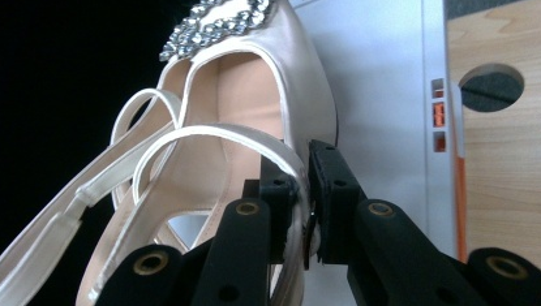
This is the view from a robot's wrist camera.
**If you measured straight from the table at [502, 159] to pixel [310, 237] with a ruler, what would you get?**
250 mm

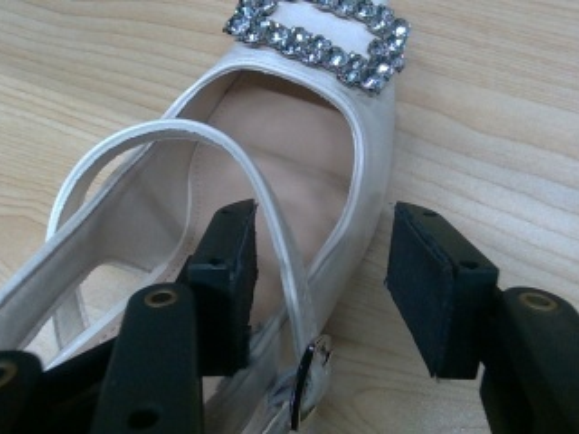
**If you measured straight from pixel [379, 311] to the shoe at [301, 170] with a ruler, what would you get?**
62 mm

